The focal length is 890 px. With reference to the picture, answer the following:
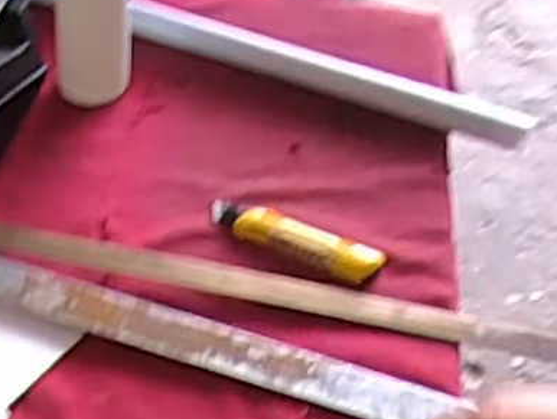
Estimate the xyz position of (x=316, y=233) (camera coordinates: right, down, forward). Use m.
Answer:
(0.033, 0.021, 0.774)

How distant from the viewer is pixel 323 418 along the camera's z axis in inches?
25.90

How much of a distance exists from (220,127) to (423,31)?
28.3cm

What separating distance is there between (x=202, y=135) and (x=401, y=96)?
8.12 inches

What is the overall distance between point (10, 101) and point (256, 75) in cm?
25.4

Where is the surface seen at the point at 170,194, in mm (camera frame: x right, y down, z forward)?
(-98, -14, 806)

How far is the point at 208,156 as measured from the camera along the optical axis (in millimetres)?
840

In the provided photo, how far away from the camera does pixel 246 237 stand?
0.779 m

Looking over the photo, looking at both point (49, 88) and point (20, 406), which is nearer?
point (20, 406)

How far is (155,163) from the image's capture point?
823 millimetres

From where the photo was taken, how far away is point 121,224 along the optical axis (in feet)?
2.538

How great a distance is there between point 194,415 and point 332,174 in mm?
294

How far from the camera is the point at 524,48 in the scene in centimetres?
239.1

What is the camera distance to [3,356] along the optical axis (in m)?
0.660

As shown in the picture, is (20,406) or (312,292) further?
(312,292)

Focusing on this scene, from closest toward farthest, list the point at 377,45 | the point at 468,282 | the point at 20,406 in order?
1. the point at 20,406
2. the point at 377,45
3. the point at 468,282

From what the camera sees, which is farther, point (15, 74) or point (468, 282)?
point (468, 282)

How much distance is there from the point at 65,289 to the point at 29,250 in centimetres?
5.6

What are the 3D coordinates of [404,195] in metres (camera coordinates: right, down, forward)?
(0.117, -0.013, 0.834)

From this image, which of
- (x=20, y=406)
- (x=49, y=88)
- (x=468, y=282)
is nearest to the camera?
(x=20, y=406)

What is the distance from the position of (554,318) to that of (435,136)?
956 millimetres

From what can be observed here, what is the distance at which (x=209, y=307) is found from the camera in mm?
713

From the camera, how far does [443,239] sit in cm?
79.4
